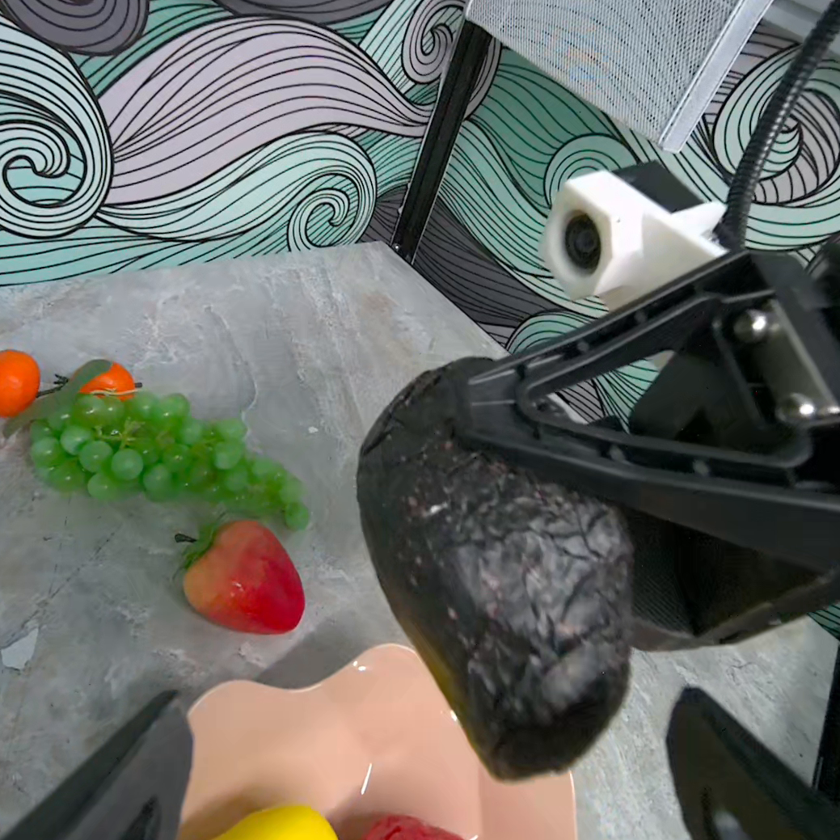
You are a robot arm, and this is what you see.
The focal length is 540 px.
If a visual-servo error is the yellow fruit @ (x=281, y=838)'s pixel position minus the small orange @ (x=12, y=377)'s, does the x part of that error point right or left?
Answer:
Right
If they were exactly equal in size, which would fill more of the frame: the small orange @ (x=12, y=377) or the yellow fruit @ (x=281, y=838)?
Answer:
The yellow fruit
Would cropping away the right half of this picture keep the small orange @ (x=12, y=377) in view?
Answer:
Yes
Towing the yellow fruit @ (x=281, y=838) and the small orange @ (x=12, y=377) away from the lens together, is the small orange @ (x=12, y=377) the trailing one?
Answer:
No
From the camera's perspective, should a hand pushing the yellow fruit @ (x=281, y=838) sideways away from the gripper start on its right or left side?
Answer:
Right
